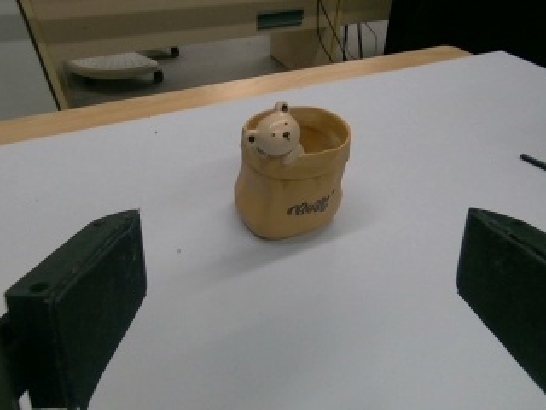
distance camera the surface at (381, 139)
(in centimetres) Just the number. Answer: 40.8
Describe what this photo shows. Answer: A tan pot decorated with a small bear's head stands on a white tabletop with a wood-coloured edge. Dark gripper fingers reach in from the left and right sides. Behind the table are some furniture, cables and a pale wheeled base on a grey floor.
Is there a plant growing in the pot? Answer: No, none is visible.
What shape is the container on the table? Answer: It is shaped like a rounded, open-topped sack with a folded-over rim.
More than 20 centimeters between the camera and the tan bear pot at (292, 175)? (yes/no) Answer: yes
